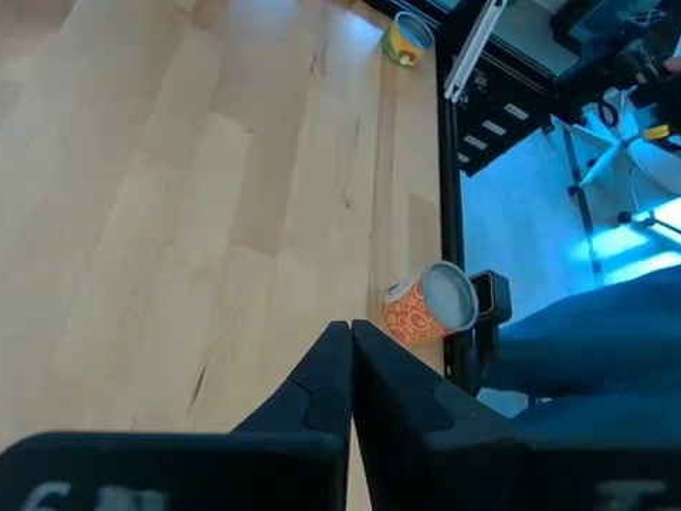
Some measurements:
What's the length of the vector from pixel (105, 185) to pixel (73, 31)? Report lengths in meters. 0.156 m
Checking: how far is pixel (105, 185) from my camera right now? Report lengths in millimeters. 347 mm
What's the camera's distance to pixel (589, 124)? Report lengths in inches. 111.9 in
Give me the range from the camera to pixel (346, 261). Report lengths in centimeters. 44.6 cm
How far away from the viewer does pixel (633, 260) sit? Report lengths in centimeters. 267.6 cm
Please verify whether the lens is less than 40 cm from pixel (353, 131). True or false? false
